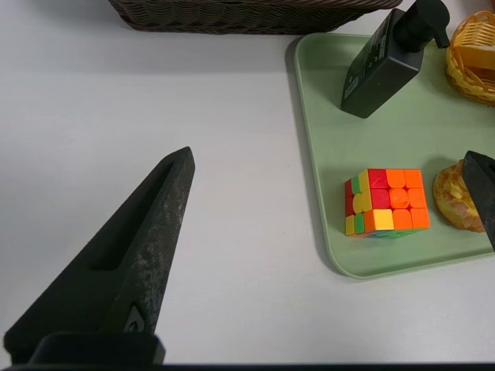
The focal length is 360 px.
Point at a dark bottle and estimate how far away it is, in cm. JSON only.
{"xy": [385, 66], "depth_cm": 31.0}
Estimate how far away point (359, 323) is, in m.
0.333
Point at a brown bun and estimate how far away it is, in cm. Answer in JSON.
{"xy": [452, 199], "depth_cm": 36.5}
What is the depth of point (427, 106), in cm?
43.1
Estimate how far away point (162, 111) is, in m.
0.342
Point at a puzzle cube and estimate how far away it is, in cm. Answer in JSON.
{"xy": [385, 199], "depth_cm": 31.4}
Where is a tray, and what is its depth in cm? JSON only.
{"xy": [430, 125], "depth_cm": 42.3}
